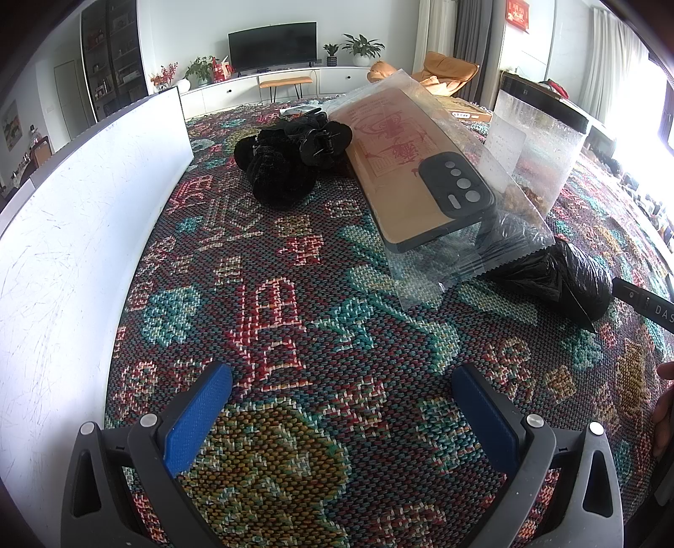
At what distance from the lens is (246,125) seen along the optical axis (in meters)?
0.314

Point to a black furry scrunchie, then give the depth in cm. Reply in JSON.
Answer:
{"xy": [276, 169], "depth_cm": 15.9}

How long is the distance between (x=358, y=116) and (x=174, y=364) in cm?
21.7

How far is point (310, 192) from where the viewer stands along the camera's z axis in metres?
0.194

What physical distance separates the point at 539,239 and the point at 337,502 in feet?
0.507

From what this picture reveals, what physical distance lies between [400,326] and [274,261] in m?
0.081

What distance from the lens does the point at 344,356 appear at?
117mm

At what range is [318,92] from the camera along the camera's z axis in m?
2.018

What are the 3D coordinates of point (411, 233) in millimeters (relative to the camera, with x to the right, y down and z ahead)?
(38, -30, 133)

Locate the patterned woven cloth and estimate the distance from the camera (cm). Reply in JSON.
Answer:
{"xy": [295, 304], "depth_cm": 13.3}

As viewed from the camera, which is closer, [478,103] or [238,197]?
[238,197]

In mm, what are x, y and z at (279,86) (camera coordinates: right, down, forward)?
(-589, -1964, 1897)

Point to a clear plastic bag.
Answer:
(426, 177)

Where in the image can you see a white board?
(84,219)

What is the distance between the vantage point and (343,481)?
0.272ft

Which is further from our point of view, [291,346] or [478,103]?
[478,103]

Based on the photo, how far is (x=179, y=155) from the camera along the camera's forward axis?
0.213m

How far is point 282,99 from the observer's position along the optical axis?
2009 mm

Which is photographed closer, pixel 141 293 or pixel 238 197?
pixel 141 293

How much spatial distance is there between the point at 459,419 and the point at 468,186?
117 mm

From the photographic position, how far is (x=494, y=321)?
12.8 cm
